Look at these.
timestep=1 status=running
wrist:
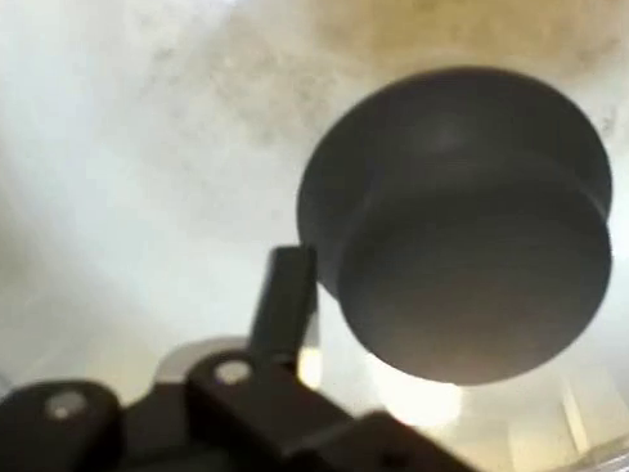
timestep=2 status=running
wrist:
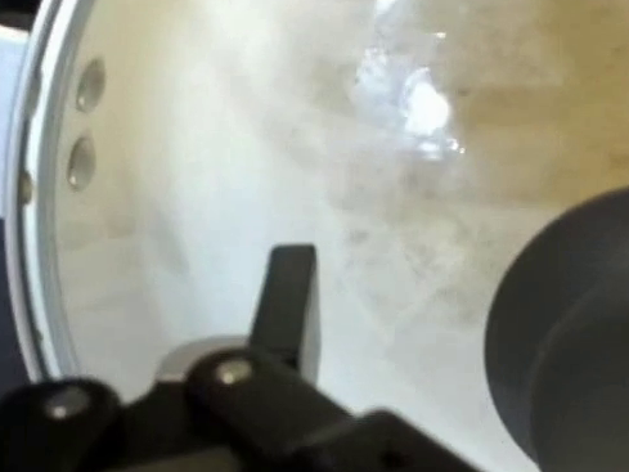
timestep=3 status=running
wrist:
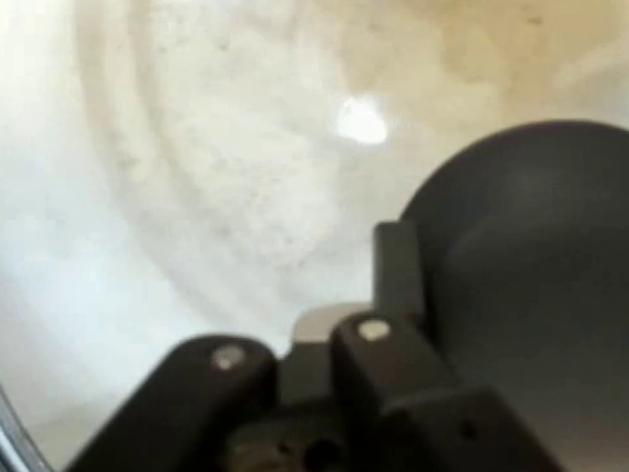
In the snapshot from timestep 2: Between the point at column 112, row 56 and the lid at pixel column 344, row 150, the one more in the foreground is the point at column 112, row 56.
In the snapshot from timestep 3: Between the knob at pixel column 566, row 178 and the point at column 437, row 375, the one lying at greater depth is the knob at pixel column 566, row 178.
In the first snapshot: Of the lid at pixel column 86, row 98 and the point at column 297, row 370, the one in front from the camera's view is the point at column 297, row 370.
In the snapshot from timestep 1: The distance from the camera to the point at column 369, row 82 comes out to 11 inches.
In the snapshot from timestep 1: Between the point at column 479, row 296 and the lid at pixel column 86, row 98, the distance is 6 inches.
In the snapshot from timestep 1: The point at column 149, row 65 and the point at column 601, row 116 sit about 5 inches from each other.
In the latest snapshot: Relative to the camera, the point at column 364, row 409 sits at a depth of 4 inches.
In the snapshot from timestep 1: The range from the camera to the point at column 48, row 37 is 10 inches.
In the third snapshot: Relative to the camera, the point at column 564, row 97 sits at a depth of 10 inches.
